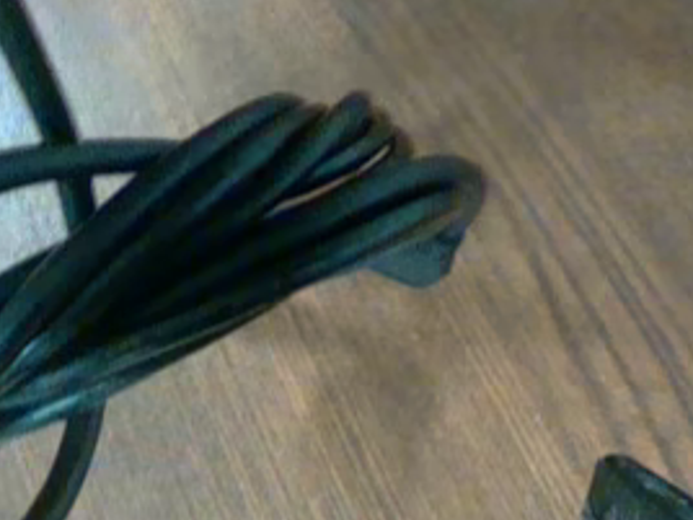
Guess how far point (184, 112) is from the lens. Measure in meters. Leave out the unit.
0.291
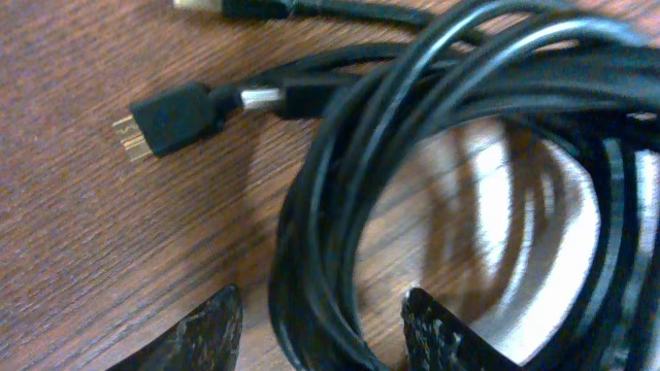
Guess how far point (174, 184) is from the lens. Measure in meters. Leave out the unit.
0.100
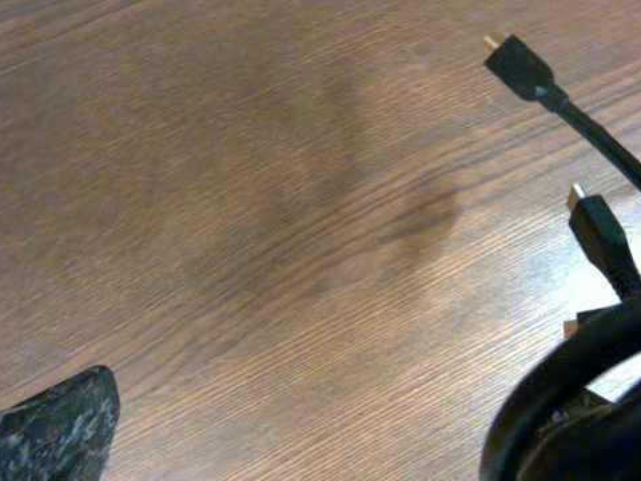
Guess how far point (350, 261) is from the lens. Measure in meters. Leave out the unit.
0.222
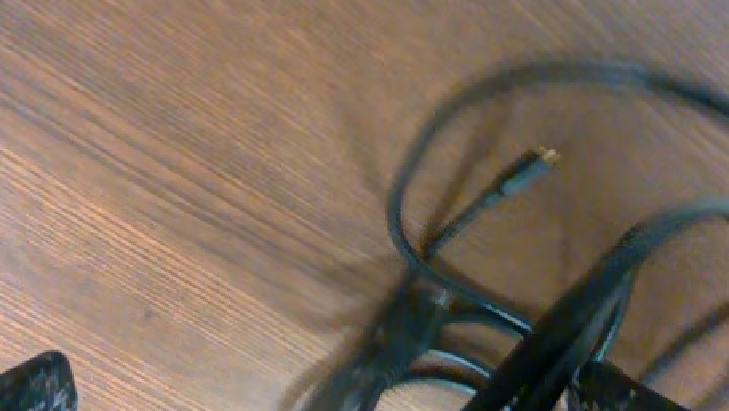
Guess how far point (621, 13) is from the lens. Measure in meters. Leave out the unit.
0.263
